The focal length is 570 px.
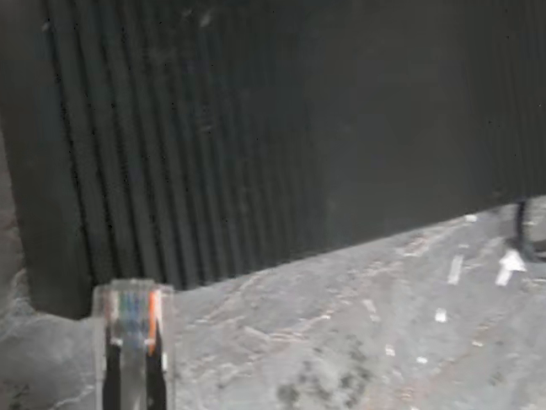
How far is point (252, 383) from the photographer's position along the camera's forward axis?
131 millimetres

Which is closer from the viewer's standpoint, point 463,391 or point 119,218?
point 119,218

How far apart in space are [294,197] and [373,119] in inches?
0.96

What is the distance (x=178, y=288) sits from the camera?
92 millimetres

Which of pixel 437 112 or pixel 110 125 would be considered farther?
pixel 437 112

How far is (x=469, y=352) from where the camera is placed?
17.4 cm

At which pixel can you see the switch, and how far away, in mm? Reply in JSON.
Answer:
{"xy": [296, 69], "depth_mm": 110}

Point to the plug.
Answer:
(134, 350)

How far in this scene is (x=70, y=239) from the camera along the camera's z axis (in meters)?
0.082

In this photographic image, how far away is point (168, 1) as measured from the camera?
9.5 cm

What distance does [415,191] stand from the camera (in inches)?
4.95

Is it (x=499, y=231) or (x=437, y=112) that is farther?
(x=499, y=231)

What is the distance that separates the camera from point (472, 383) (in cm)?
17.4

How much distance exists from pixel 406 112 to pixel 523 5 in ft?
0.145

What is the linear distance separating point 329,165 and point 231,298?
0.121 feet

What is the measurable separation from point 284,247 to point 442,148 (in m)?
0.044

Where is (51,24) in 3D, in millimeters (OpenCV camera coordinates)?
(-33, -26, 82)

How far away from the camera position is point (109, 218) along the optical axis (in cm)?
8.6

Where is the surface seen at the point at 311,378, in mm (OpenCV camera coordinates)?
(8, 39, 141)
